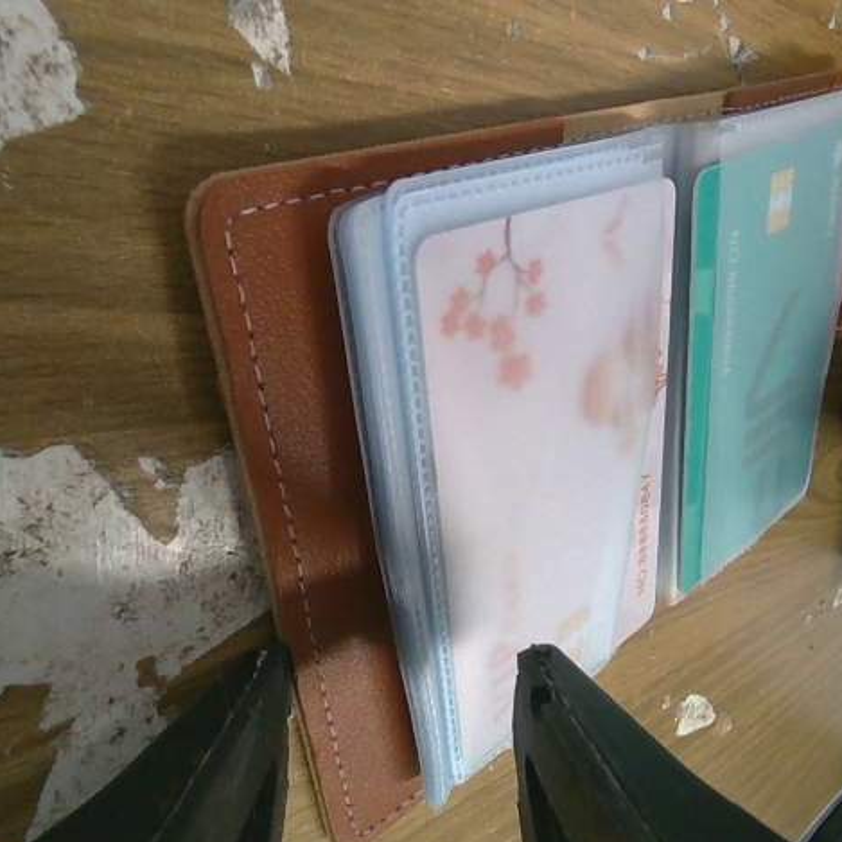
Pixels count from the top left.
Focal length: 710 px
(1) how far forward along the approach axis is the teal credit card near <774, 207> relative to the finger tips
Tell me briefly.
Solution: Around 5.9 centimetres to go.
(2) How far do I need to slide sideways to line up with the teal credit card near <774, 207>? Tell me briefly.
Solution: 6.7 centimetres to the right, approximately.
